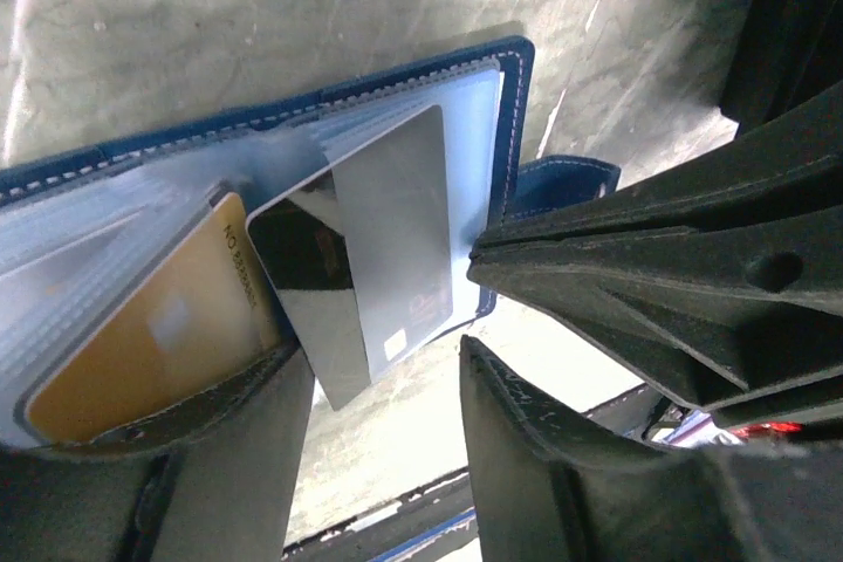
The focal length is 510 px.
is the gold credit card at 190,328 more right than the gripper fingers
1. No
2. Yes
1
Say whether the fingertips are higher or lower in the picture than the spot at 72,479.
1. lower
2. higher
2
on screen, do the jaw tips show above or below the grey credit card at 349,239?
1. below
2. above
1
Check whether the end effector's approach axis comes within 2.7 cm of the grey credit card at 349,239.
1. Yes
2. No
2
